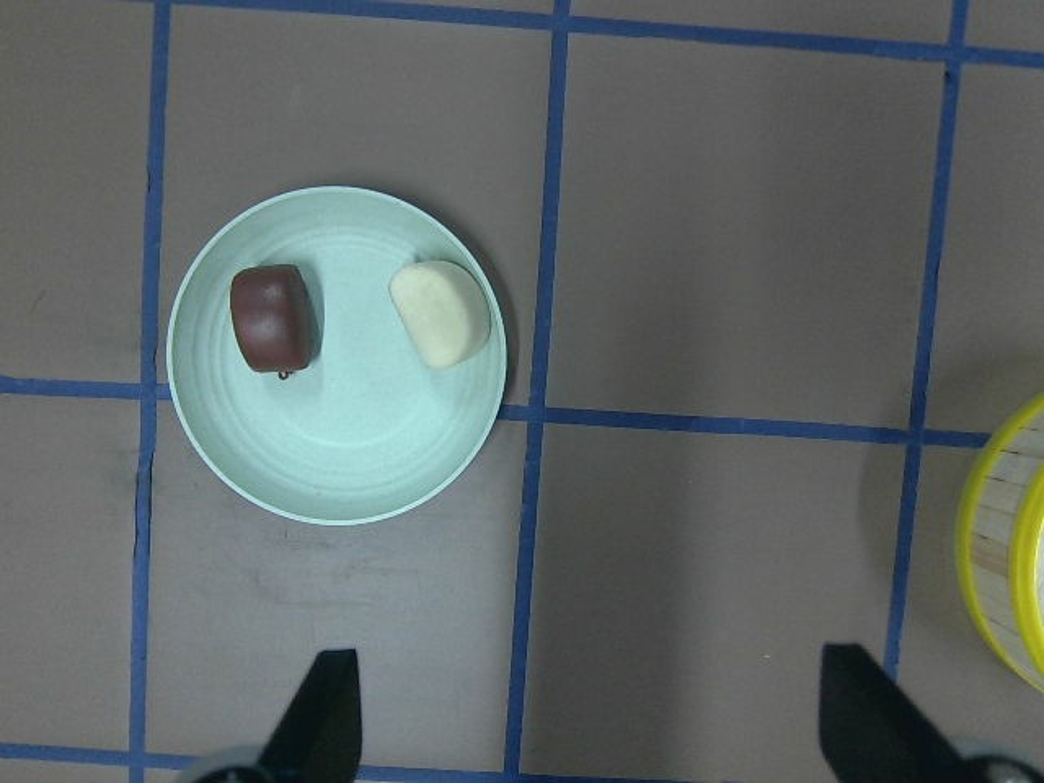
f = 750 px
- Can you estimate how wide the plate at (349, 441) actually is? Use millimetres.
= 200
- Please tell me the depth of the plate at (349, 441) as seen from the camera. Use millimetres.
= 474
